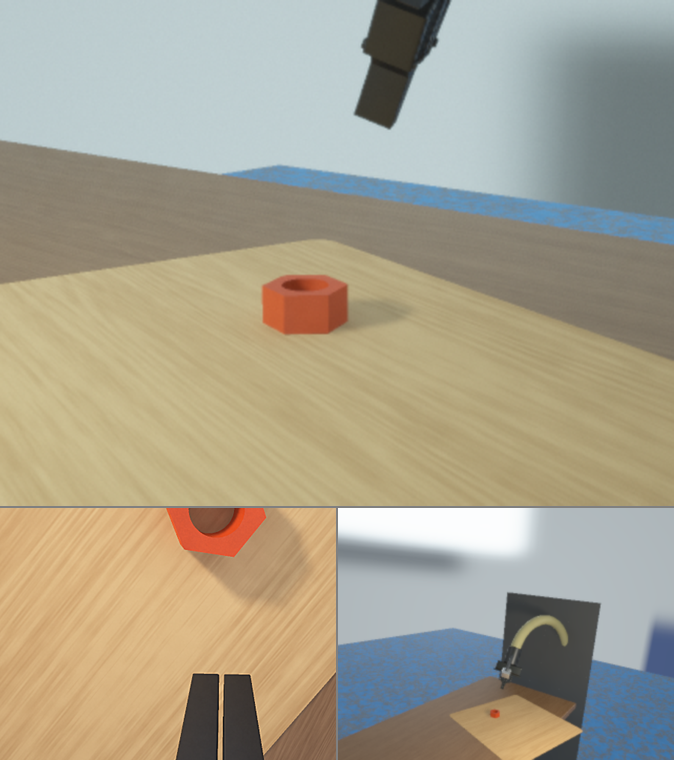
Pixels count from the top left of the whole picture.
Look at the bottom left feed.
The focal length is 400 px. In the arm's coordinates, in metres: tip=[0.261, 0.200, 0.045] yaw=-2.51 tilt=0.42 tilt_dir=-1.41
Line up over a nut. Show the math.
Nut: pixel (242, 513)
Going straight down, the gripper lands at: (178, 591)
Error right in the picture ≈ 0.027 m
Error up in the picture ≈ 0.039 m
Picture right, in the arm's axes = (cos(yaw), sin(yaw)) = (cos(-2.51), sin(-2.51)) = (-0.807, -0.590)
Picture up, in the arm's axes = (-sin(yaw), cos(yaw)) = (0.590, -0.807)
Move = error right × picture right + error up × picture up = 0.027 × (-0.807, -0.590) + 0.039 × (0.590, -0.807) = (0.001, -0.047) m
New position = tip + move = (0.261, 0.200) + (0.001, -0.047) = (0.262, 0.153) m
Distance to move = √(0.001² + (-0.047)²) = 0.047 m
Lined up already (within 0.02 m)? 0.047 ≥ 0.02, so no
